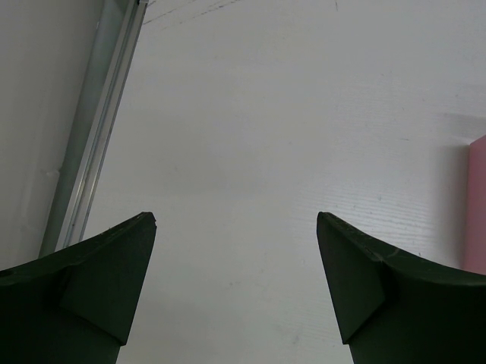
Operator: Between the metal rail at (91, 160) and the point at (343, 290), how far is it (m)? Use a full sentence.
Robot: The direct distance between the point at (343, 290) and the metal rail at (91, 160) works out to 0.43 meters.
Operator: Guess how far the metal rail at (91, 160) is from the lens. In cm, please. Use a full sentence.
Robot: The depth of the metal rail at (91, 160) is 44 centimeters.
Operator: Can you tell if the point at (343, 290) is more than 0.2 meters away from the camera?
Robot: no
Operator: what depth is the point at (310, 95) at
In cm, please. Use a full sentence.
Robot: Seen from the camera, the point at (310, 95) lies at a depth of 41 centimeters.
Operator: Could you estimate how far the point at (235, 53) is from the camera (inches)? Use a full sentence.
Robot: The point at (235, 53) lies at roughly 17 inches from the camera.
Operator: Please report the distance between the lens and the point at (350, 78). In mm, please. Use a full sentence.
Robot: The distance between the lens and the point at (350, 78) is 415 millimeters.
